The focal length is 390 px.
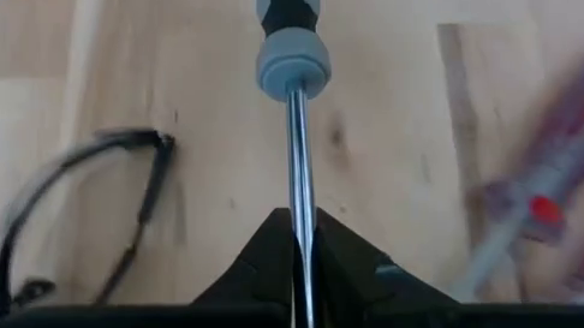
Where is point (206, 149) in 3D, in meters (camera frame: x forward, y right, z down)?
(0.170, -0.038, -0.006)

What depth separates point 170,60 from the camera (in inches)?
7.05

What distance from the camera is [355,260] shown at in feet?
0.245

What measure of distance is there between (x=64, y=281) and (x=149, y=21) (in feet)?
0.412

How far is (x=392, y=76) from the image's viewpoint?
17.8 cm

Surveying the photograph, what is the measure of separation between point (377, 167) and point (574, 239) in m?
0.081

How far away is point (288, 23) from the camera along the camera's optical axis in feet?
0.347

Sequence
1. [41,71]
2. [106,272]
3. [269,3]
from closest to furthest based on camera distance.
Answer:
1. [269,3]
2. [106,272]
3. [41,71]

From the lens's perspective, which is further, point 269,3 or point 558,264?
point 558,264

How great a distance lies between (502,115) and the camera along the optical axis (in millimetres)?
175

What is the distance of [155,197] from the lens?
0.536 feet

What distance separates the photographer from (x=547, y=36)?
0.602ft

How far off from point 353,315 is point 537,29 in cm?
17.8

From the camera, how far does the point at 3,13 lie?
7.25 inches

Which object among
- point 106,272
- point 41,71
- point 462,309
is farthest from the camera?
point 41,71

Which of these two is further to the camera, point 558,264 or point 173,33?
point 173,33

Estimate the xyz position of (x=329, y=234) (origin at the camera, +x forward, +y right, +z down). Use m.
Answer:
(0.086, 0.008, 0.015)

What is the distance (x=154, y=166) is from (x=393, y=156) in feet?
0.338

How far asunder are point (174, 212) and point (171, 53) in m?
0.076

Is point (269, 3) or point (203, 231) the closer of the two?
point (269, 3)

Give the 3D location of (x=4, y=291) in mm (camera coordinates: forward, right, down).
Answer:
(143, -113, 50)

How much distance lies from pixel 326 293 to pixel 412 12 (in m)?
0.152

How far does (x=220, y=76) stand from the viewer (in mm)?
178
